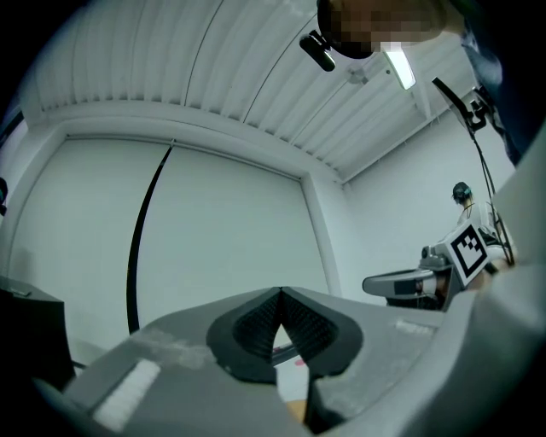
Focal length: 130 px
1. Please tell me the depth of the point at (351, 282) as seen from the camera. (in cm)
124.9 cm
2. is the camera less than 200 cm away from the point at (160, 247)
Yep
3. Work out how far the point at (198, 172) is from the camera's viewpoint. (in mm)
1096 mm
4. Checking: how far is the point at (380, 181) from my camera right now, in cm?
173.0 cm
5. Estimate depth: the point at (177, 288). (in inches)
27.3 in
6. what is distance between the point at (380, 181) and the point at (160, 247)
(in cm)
289.4 cm
